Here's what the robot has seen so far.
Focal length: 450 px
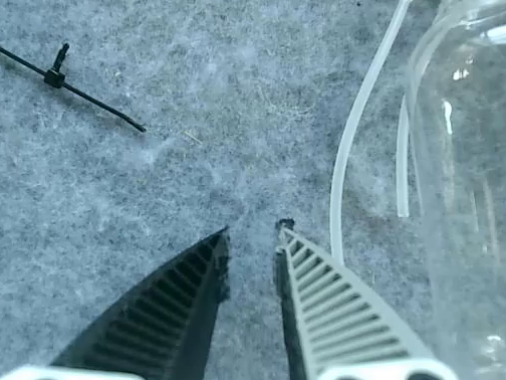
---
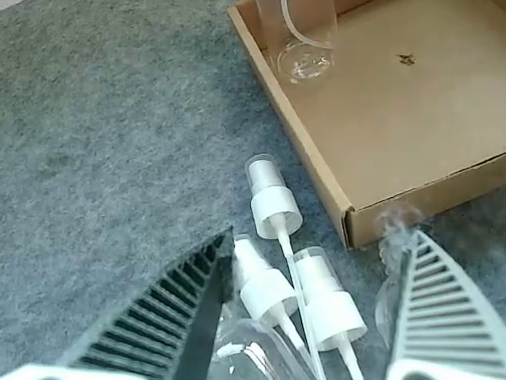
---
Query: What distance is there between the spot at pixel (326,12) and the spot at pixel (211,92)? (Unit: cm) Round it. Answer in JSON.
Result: {"value_cm": 9}
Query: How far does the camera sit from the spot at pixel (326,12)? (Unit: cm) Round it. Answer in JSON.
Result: {"value_cm": 25}
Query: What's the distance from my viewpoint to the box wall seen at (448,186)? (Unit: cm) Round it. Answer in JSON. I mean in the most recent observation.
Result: {"value_cm": 19}
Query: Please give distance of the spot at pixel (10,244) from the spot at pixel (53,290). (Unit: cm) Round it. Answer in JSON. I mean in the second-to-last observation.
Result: {"value_cm": 2}
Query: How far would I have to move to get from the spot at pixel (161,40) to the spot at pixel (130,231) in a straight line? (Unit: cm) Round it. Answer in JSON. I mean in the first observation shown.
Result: {"value_cm": 6}
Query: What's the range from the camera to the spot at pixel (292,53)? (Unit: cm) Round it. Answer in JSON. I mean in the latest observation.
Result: {"value_cm": 27}
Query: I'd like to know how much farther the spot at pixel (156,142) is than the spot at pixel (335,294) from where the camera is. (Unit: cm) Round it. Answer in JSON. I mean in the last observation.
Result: {"value_cm": 8}
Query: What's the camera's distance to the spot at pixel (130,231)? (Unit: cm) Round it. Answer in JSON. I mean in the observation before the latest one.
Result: {"value_cm": 14}
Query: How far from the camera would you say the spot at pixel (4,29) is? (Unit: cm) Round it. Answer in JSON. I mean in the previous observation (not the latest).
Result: {"value_cm": 15}
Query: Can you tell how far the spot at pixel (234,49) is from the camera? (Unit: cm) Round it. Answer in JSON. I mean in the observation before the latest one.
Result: {"value_cm": 14}
